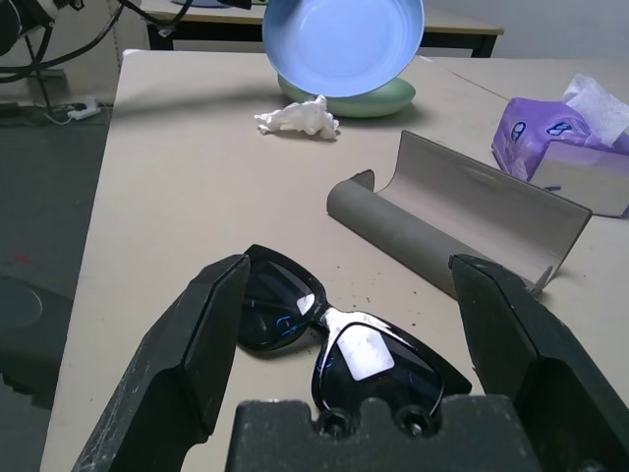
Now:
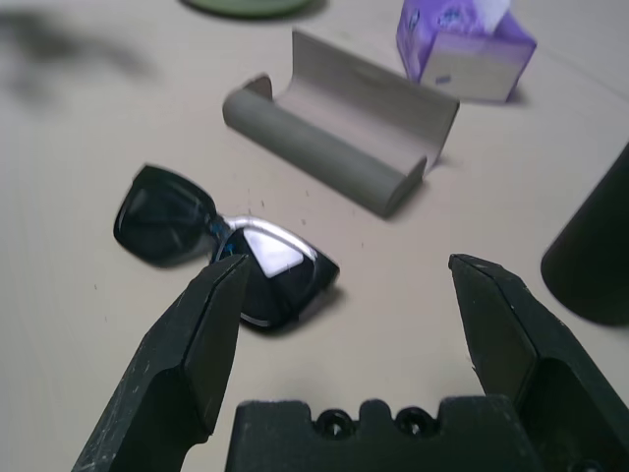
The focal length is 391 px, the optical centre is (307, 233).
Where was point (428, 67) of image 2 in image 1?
[536, 175]
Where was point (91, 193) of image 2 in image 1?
[194, 267]
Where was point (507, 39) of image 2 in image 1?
[626, 154]
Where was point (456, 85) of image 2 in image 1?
[567, 195]
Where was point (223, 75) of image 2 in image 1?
[324, 168]
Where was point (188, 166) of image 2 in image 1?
[290, 251]
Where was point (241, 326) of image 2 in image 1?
hidden
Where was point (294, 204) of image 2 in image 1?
[403, 302]
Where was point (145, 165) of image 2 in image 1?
[253, 244]
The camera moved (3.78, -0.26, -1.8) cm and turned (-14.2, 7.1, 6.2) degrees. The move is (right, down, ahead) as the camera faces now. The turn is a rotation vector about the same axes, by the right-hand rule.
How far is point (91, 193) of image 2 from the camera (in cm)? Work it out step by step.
In image 1: (194, 267)
Lens distortion: small
Without the rotation = (194, 267) rotated by (14.2, -7.1, -6.2) degrees = (138, 184)
Parallax in x = 138 - 91 = 47 px
Pixels from centre = 138 - 307 = -169 px
Depth = (focal length * move right - pixels from centre * move ahead) / parallax = (391 * 3.78 - (-169) * (-1.8)) / 47 = (1477.98 - 304.2) / 47 = 1173.78 / 47 = 25.0 cm
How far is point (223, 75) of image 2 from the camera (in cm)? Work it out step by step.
In image 1: (324, 168)
Lens distortion: small
Without the rotation = (324, 168) rotated by (14.2, -7.1, -6.2) degrees = (261, 63)
Parallax in x = 261 - 223 = 38 px
Pixels from centre = 261 - 307 = -46 px
Depth = (focal length * move right - pixels from centre * move ahead) / parallax = (391 * 3.78 - (-46) * (-1.8)) / 38 = (1477.98 - 82.8) / 38 = 1395.18 / 38 = 36.7 cm
